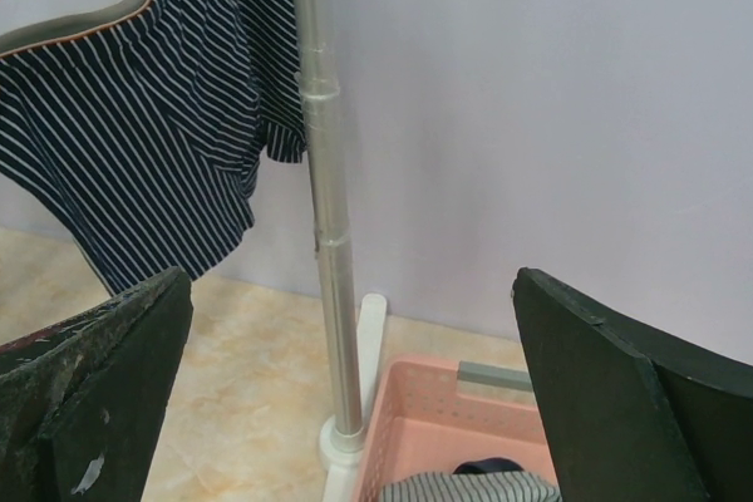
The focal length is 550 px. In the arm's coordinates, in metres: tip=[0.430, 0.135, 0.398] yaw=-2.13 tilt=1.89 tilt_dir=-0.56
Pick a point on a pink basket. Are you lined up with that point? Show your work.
Pink basket: pixel (438, 427)
Spot straight below the gripper: below the image
Gap right in the image: about 0.078 m
Gap up in the image: about 0.217 m
Image right, in the arm's axes = (cos(yaw), sin(yaw)) = (cos(-2.13), sin(-2.13)) = (-0.531, -0.848)
Image up, in the arm's axes = (-sin(yaw), cos(yaw)) = (0.848, -0.531)
Move = gap right * image right + gap up * image up = 0.078 * (-0.531, -0.848) + 0.217 * (0.848, -0.531) = (0.143, -0.181) m
Target = tip + move = (0.430, 0.135) + (0.143, -0.181) = (0.573, -0.046) m
Length of the move = sqrt(0.143^2 + (-0.181)^2) = 0.231 m
Lined up (within 0.02 m)? 0.231 >= 0.02, so no
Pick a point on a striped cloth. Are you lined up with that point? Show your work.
Striped cloth: pixel (132, 122)
Spot straight below the gripper: below the image
Gap right in the image: about -0.137 m
Gap up in the image: about 0.188 m
Image right, in the arm's axes = (cos(yaw), sin(yaw)) = (cos(-2.13), sin(-2.13)) = (-0.531, -0.848)
Image up, in the arm's axes = (-sin(yaw), cos(yaw)) = (0.848, -0.531)
Move = gap right * image right + gap up * image up = -0.137 * (-0.531, -0.848) + 0.188 * (0.848, -0.531) = (0.232, 0.016) m
Target = tip + move = (0.430, 0.135) + (0.232, 0.016) = (0.662, 0.151) m
Length of the move = sqrt(0.232^2 + 0.016^2) = 0.233 m
Lined up (within 0.02 m)? 0.233 >= 0.02, so no
